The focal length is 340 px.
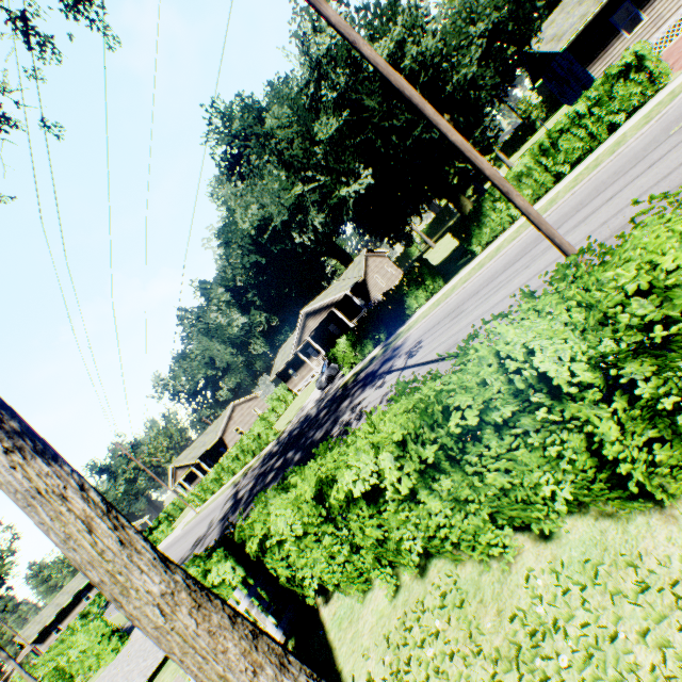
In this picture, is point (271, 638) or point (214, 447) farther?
point (214, 447)

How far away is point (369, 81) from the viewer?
14852mm

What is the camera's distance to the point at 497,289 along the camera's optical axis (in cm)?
1177

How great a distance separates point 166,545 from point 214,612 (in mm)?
46990

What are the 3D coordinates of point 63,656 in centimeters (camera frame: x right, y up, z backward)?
(-1460, -1662, -1794)

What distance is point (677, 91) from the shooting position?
38.2 feet

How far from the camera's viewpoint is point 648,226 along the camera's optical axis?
245cm

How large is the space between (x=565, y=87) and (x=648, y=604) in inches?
1371

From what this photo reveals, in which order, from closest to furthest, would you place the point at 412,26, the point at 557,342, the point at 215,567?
the point at 557,342 < the point at 215,567 < the point at 412,26

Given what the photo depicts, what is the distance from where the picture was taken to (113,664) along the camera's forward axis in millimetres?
16031

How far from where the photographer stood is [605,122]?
572 inches

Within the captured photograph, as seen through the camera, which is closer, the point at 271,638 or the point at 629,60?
the point at 271,638

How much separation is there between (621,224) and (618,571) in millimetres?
7917

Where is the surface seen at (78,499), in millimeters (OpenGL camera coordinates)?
(-2988, -1800, -3879)

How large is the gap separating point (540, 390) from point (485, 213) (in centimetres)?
1715

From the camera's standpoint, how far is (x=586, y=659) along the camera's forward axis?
8.96ft

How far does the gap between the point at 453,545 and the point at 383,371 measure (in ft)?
39.6

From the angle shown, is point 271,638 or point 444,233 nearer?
point 271,638

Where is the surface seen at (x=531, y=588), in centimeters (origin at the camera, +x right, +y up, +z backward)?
(194, -253, -349)

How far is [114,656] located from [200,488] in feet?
80.0

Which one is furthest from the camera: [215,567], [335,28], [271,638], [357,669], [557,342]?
[215,567]

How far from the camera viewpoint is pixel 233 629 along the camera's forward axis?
396 centimetres

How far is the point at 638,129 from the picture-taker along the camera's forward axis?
469 inches
